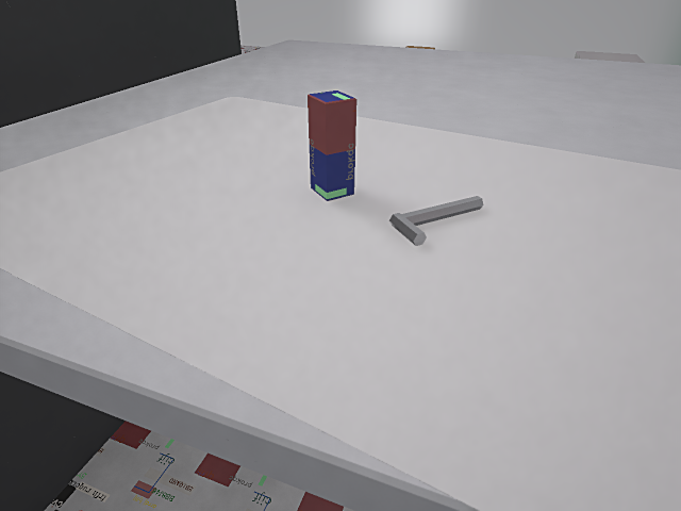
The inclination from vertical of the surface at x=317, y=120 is 0°.
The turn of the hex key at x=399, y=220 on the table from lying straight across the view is 26°.
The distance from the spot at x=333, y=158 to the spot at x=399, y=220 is 66 mm.
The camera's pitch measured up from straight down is 56°.
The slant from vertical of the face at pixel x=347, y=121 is 0°.
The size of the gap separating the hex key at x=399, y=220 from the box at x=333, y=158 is 51 mm.
